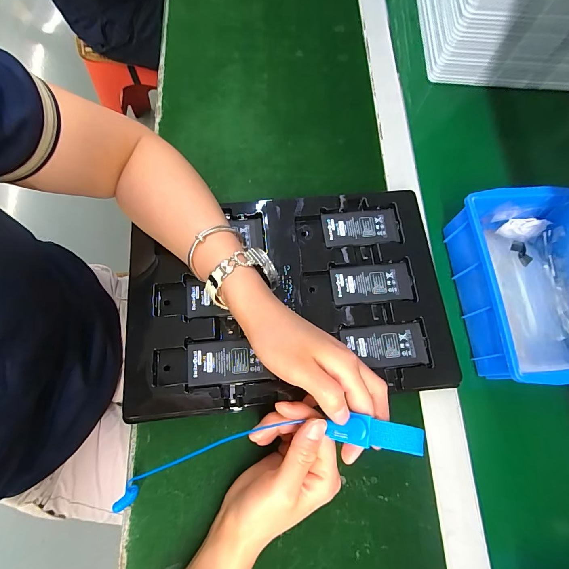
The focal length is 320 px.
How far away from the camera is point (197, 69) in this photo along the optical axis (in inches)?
18.71

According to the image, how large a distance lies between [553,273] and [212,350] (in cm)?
39.7

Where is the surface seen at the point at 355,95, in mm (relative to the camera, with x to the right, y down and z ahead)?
(101, -267, 478)

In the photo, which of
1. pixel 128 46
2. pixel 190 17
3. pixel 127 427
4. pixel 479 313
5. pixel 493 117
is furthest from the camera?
pixel 128 46

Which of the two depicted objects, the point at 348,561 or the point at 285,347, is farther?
the point at 348,561

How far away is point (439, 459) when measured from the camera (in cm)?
30.8

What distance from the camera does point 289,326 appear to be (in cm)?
24.3

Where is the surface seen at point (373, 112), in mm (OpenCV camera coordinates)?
(123, -236, 464)

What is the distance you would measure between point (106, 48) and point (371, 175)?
776 mm

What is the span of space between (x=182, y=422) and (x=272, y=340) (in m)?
0.159

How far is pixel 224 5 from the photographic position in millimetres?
524

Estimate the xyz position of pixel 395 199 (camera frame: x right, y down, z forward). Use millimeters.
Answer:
(131, -98, 387)

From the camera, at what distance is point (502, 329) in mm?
308

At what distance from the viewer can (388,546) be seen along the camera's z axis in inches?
11.15

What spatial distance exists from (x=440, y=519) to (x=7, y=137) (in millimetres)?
474

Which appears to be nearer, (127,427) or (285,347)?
(285,347)

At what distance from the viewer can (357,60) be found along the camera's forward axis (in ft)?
1.631

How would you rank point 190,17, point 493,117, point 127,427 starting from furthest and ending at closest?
point 493,117, point 190,17, point 127,427

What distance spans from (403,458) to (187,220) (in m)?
0.314

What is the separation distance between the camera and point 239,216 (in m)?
0.373

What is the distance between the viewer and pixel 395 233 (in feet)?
1.226

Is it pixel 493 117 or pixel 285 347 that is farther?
pixel 493 117

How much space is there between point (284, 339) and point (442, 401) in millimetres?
209
